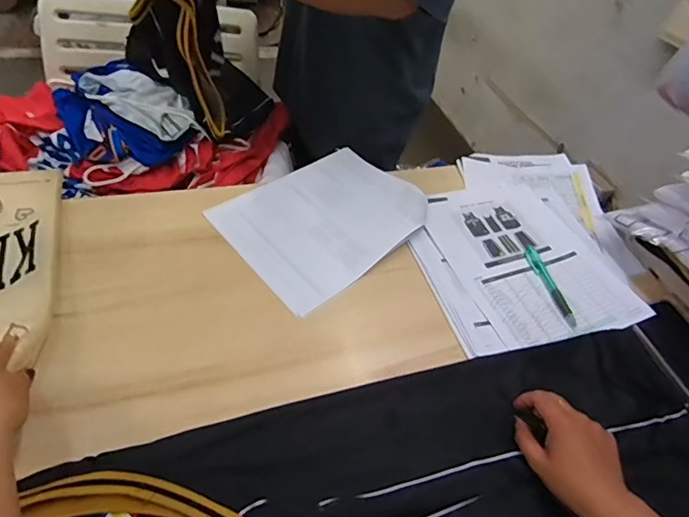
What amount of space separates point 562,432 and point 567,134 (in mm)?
1442

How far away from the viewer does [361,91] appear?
0.798 metres

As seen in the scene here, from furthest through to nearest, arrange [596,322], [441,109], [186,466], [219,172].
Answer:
[441,109]
[219,172]
[596,322]
[186,466]

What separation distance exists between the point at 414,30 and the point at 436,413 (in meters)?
0.596

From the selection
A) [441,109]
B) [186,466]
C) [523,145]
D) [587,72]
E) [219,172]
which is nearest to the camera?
[186,466]

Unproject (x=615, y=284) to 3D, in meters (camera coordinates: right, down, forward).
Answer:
(0.376, 0.036, 0.672)

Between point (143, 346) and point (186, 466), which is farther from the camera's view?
point (143, 346)

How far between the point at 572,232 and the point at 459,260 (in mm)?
204

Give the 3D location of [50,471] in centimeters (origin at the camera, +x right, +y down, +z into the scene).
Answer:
(-26.4, 19.1, 42.5)

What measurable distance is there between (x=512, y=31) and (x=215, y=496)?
2021 mm

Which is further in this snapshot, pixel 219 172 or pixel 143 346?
pixel 219 172

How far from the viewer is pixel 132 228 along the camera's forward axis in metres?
0.638

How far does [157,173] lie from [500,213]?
0.590 meters

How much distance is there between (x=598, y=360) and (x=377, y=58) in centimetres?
54.6

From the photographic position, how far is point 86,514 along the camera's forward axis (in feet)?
1.358

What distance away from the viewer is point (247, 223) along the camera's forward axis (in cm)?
67.4

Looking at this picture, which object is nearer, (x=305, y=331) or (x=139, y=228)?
(x=305, y=331)

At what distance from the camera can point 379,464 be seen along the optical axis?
477mm

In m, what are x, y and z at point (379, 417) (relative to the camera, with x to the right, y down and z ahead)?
(0.037, 0.168, 0.509)

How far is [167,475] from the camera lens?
44.4cm

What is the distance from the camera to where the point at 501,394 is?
544 millimetres

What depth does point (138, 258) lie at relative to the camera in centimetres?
61.3

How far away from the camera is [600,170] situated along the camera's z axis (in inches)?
61.57
